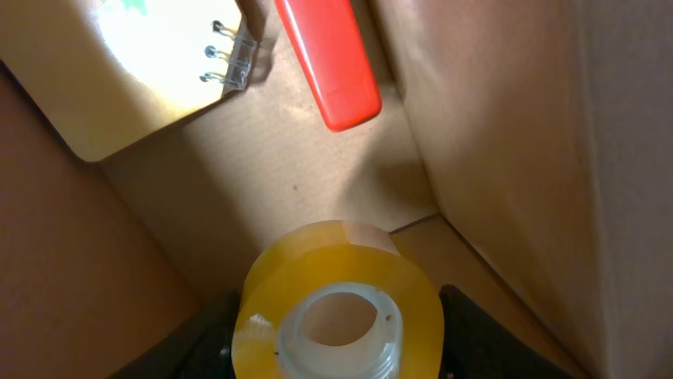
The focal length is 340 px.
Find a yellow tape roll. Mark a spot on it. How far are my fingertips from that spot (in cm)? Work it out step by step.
Where the fingertips would meet: at (332, 313), depth ≈ 9.5 cm
Yellow tape roll: at (338, 257), depth ≈ 7.8 cm
Forward = object depth - fingertip depth = 7.8 - 9.5 = -1.7 cm
Right of the fingertips ≈ 0.1 cm
Down from the fingertips ≈ -1.9 cm
Distance = √(forward² + right² + down²) = √((-1.7)² + 0.1² + (-1.9)²) = 2.6 cm
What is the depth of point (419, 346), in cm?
8.2
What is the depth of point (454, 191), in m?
0.131
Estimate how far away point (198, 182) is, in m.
0.150
